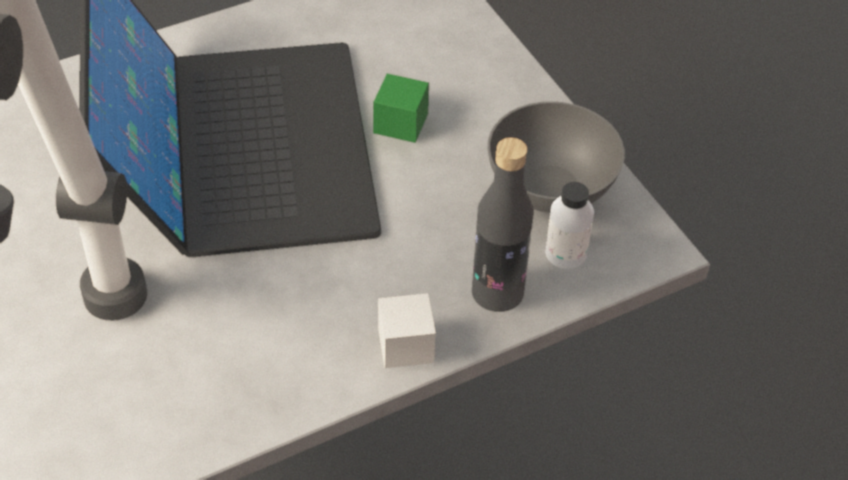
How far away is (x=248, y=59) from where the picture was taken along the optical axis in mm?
1808

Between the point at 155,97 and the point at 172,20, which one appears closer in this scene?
the point at 155,97

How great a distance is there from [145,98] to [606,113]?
124.1 cm

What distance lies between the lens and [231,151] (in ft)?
5.568

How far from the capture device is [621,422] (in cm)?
221.9

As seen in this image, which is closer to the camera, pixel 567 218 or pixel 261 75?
pixel 567 218

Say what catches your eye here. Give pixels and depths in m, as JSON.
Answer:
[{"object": "bowl", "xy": [561, 149], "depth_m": 1.710}, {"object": "bottle", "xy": [503, 233], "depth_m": 1.459}]

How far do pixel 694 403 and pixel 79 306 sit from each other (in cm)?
109.1

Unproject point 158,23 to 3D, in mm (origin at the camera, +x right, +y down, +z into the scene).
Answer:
(-539, -440, 2825)

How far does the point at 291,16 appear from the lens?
1.884 metres

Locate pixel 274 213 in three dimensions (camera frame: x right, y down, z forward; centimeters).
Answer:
(-17.6, -3.1, 163.3)

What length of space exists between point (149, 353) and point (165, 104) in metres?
0.346

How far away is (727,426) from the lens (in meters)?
2.218

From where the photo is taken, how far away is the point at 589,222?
5.103 ft

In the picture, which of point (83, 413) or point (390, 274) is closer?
point (83, 413)

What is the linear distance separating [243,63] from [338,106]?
148 millimetres

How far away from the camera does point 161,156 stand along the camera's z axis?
1626 millimetres

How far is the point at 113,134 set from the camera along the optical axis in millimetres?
1517
